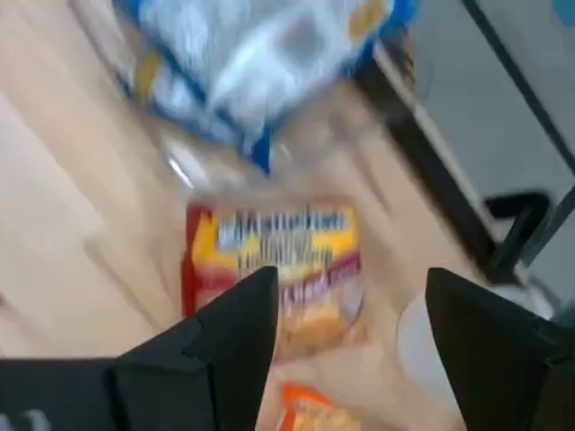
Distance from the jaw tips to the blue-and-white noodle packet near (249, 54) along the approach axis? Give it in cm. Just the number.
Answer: 13.4
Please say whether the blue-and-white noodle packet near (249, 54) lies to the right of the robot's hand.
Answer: no
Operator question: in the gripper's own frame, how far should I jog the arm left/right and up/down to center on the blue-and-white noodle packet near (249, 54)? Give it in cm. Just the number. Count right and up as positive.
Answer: [-4.8, 6.4]
